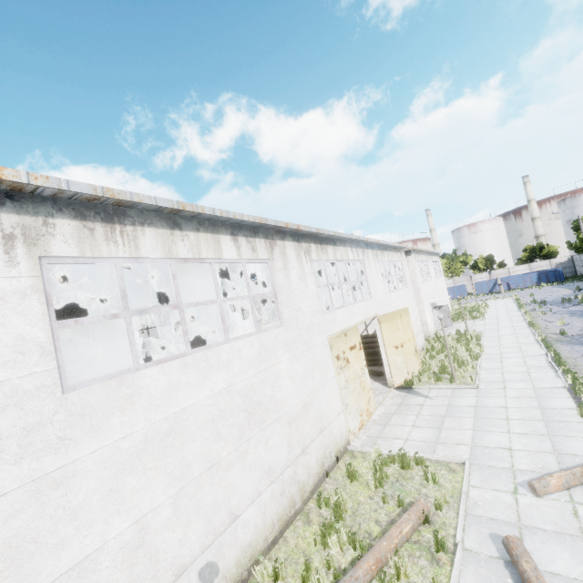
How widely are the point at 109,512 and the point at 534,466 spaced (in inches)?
386

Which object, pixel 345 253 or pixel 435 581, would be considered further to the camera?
pixel 345 253

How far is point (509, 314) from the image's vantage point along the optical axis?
28.9 metres

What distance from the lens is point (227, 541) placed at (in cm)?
594

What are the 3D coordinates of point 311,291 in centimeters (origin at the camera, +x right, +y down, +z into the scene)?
(74, -2, 1058)

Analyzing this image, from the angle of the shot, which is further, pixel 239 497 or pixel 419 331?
pixel 419 331

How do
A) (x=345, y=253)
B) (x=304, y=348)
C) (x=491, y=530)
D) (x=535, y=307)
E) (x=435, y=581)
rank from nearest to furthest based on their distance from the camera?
(x=435, y=581), (x=491, y=530), (x=304, y=348), (x=345, y=253), (x=535, y=307)

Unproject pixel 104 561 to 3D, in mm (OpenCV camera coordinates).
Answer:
(-2752, 3970, 4285)

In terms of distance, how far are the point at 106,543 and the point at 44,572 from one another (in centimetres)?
73

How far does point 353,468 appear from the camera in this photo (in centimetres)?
875

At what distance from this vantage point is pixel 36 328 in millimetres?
4188

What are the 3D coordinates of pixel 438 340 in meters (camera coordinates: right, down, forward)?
(11.89, 3.94, 23.56)

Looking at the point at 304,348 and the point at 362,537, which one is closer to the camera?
the point at 362,537

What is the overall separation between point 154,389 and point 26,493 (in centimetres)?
200

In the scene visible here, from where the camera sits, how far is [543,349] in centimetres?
1652

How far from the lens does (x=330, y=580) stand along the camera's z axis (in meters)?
5.78

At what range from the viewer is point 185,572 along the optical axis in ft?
17.0

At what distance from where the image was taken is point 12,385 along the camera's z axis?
387 centimetres

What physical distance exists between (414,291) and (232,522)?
23383 millimetres

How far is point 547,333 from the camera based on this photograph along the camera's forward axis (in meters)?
19.5

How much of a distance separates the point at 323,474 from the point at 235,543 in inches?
144

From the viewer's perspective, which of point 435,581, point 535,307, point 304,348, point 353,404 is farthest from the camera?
point 535,307

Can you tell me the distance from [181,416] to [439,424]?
9.52 metres
